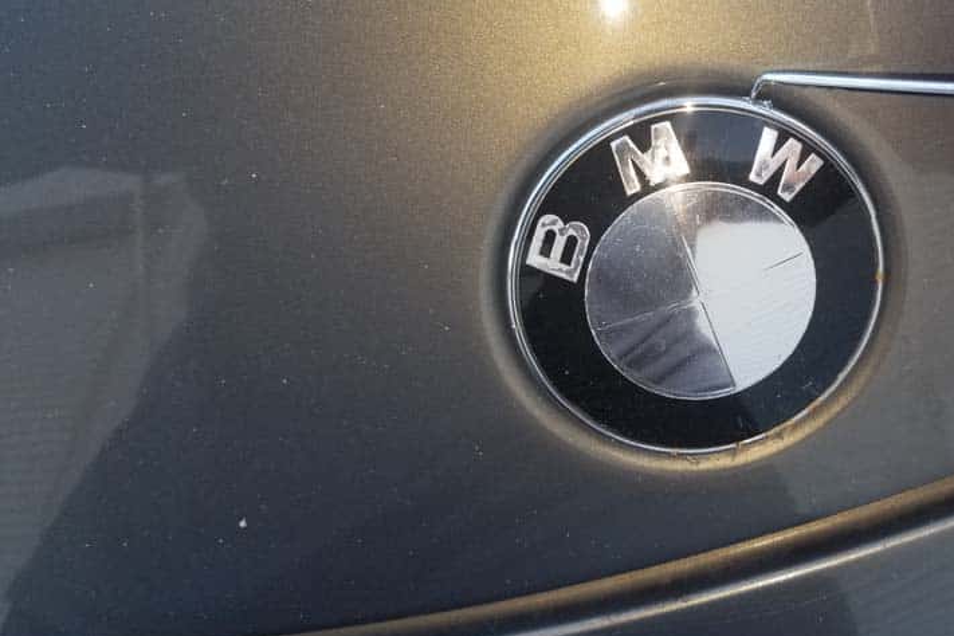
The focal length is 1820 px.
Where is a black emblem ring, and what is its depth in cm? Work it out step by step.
Position in the image: (694, 273)
Opposite edges: (517, 334), (874, 214)
Size in the image = sqrt((874 - 517)^2 + (334 - 214)^2) = 377 px
Actual size: about 8.1 cm
Distance from the camera = focal length * actual size / size in the image = 1820 * 8.1 / 377 = 39.1 cm
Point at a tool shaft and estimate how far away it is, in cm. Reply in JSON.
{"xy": [914, 85], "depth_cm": 39.1}
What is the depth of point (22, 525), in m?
0.41
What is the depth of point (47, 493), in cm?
40.4
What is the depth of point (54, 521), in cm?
40.6
